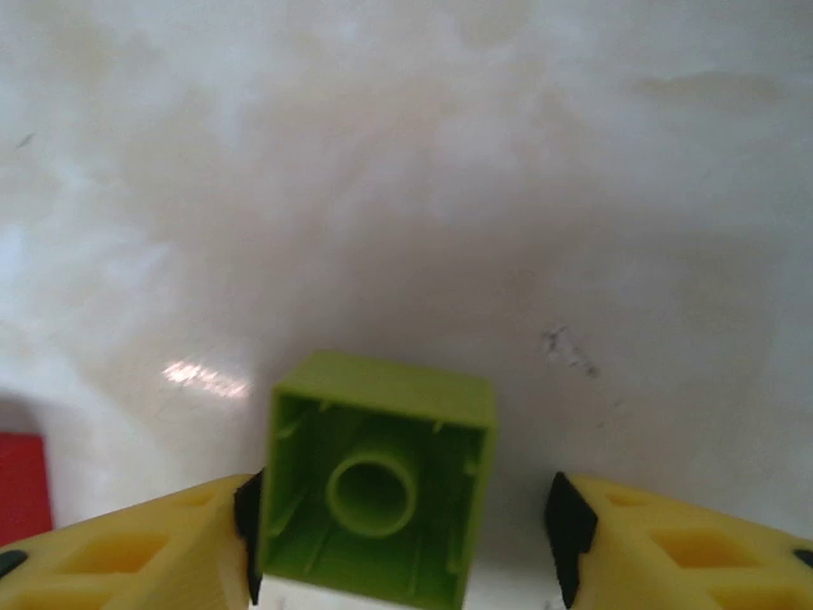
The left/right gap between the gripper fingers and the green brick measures 0.4 cm left.
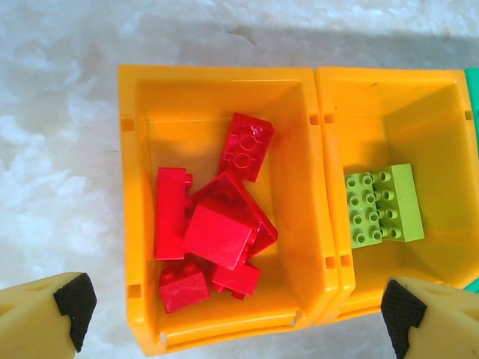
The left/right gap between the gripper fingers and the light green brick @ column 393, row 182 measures 13.0 cm right.
